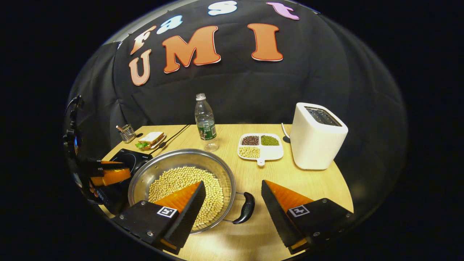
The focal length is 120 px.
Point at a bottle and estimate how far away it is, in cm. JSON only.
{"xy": [203, 111], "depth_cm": 35.5}
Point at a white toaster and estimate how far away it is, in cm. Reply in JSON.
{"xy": [319, 131], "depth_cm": 21.0}
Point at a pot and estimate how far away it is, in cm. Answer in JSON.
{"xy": [200, 158], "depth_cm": 30.9}
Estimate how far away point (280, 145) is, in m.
0.387
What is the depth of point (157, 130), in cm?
64.7
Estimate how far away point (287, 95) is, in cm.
53.9
